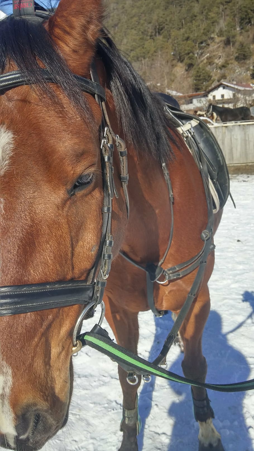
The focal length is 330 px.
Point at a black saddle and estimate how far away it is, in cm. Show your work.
Position in the image: (205, 146)
Endpoints: (161, 96), (229, 194)
Apparent size = √((229 - 161)² + (194 - 96)²) = 119 px
Real size ≈ 60.2 cm
Depth = focal length · real size / apparent size = 330 · 60.2 / 119 = 166.9 cm
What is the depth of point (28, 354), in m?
0.78
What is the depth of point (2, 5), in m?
1.03
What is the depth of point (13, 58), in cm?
83.2
